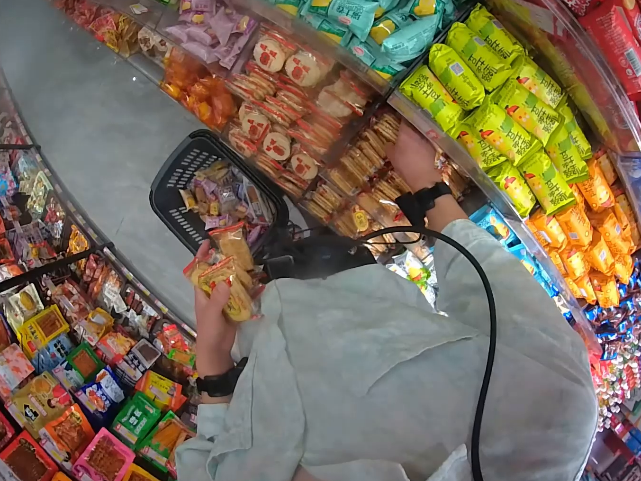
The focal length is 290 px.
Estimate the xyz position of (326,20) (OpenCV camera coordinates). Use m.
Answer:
(0.005, -0.327, 0.342)

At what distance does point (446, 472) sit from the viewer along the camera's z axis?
0.386 ft

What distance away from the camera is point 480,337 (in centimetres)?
22.9

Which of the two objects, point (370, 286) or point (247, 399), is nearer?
point (247, 399)

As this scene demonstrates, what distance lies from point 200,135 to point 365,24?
823 millimetres

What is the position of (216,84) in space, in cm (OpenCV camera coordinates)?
(-29.8, -43.7, 70.0)

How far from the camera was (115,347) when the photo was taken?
1083mm

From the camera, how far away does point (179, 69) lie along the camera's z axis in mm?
665

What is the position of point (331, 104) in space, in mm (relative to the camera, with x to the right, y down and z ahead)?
(20, -273, 542)

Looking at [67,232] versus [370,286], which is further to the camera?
[67,232]

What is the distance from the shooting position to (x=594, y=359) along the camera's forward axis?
513 millimetres

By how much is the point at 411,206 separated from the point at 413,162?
0.258 feet

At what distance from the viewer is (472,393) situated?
18.6cm

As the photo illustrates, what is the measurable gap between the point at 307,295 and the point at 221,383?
19.8 centimetres

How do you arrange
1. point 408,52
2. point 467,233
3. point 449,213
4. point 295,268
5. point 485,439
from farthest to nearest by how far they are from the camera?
point 295,268 > point 449,213 > point 467,233 > point 408,52 > point 485,439

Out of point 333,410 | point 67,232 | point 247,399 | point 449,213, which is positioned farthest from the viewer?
point 67,232

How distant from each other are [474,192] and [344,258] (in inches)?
15.38

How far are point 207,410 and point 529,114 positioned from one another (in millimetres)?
642

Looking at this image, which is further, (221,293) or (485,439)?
(221,293)

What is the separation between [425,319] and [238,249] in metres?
0.275

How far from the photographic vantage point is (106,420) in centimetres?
80.7

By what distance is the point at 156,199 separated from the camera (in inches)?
39.72

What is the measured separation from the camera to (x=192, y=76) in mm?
698
